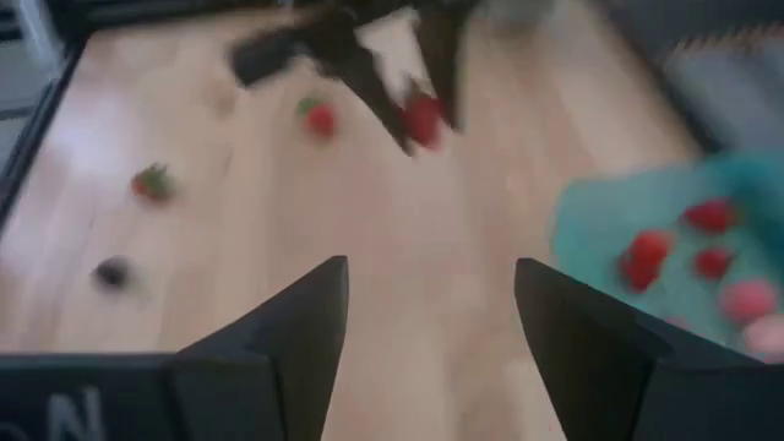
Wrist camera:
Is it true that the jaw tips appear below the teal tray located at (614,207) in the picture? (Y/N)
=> Y
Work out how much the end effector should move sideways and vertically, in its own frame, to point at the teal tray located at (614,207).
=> right: 18.3 centimetres / down: 5.7 centimetres
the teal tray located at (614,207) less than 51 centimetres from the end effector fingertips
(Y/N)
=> Y
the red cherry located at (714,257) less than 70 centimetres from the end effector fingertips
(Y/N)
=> Y
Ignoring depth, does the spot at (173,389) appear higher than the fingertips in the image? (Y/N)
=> N
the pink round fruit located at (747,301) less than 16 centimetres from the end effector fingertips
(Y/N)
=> N
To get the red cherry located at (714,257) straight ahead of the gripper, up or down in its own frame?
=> down
